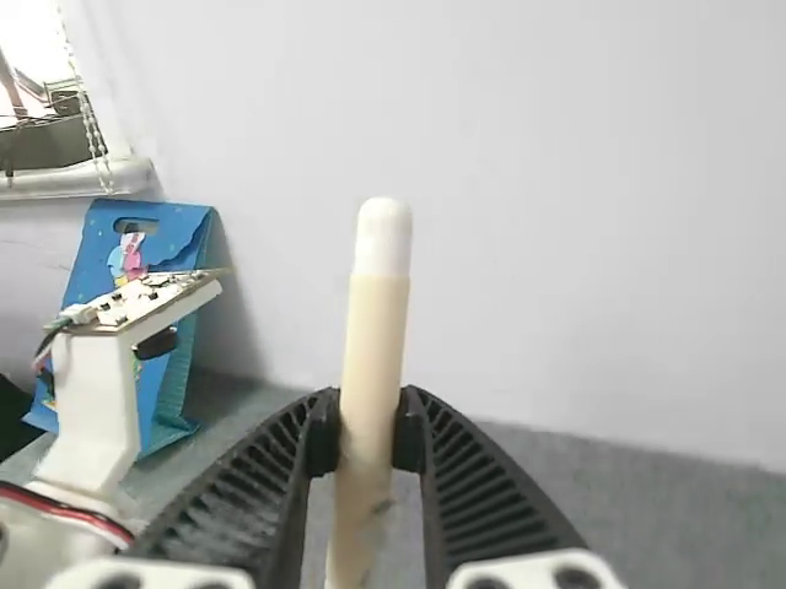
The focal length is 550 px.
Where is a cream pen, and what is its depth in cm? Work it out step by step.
Pixel: (375, 308)
Opposite edges: (341, 391), (400, 396)
Span in pixels = √((400 - 341)² + (396 - 391)²) = 59 px
Actual span ≈ 1.3 cm
Distance = focal length × actual span / span in pixels = 550 × 1.3 / 59 = 12.1 cm
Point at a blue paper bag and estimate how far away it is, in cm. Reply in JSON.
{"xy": [171, 382], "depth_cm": 56.0}
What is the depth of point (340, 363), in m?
0.610
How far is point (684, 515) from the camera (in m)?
0.406
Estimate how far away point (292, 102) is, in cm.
49.4
